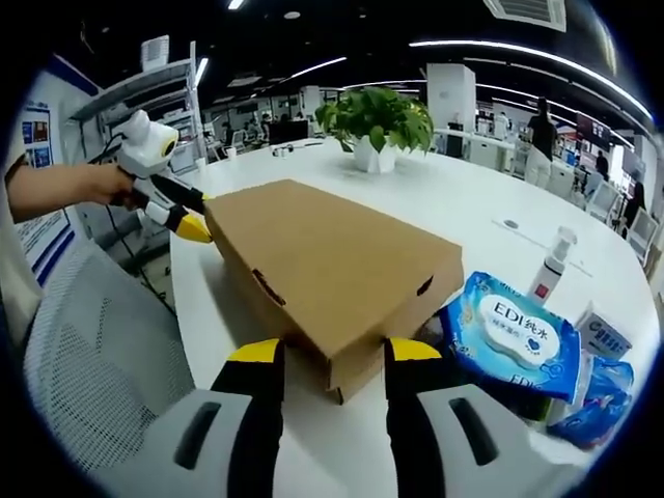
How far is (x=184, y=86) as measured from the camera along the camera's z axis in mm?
1951

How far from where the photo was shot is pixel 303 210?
0.206 metres

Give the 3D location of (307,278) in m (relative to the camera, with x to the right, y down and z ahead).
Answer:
(-0.015, 0.020, 0.129)

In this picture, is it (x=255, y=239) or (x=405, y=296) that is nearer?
(x=405, y=296)

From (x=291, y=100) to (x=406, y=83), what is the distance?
135.17 inches

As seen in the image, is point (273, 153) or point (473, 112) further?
point (473, 112)

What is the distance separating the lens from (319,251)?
0.495 ft

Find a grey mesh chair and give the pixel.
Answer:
(93, 353)

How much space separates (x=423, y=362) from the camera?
0.078 m

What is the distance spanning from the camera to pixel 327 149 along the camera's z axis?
1.103 m

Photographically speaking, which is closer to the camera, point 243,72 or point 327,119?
point 327,119

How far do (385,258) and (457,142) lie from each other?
5.089 meters

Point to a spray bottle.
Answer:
[550, 265]

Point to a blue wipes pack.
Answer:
(514, 332)

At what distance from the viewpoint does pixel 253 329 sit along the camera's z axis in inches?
8.73

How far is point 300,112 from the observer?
18.046ft

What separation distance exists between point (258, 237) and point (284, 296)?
2.85 inches

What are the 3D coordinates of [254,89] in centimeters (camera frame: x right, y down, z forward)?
(-236.3, -468.3, 505.2)

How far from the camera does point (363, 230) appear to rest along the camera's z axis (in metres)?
0.170

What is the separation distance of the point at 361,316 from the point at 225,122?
674.9 cm
